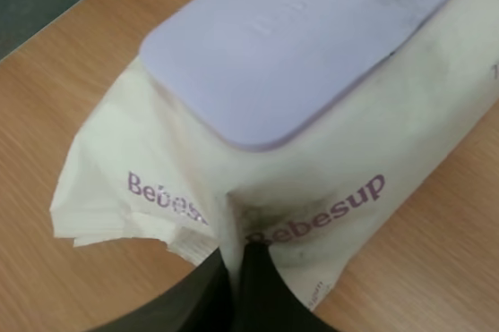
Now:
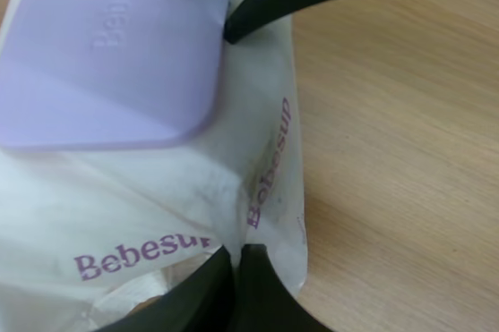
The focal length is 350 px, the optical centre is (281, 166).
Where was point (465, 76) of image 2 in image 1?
out of view
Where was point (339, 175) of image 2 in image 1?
out of view
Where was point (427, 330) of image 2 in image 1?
out of view
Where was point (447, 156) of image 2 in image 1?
out of view
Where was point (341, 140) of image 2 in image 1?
out of view
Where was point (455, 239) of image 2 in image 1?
out of view
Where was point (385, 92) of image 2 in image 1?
out of view
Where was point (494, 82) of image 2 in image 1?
out of view
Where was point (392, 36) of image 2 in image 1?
out of view
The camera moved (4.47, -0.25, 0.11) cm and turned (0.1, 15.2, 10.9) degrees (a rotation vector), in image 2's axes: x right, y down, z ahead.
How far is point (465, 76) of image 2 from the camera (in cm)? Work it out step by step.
Same point in image 1: out of view, so can't triangulate
Depth by eye: about 21.6 cm
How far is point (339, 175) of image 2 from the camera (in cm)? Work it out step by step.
Same point in image 1: out of view, so can't triangulate
Depth by eye: about 18.8 cm
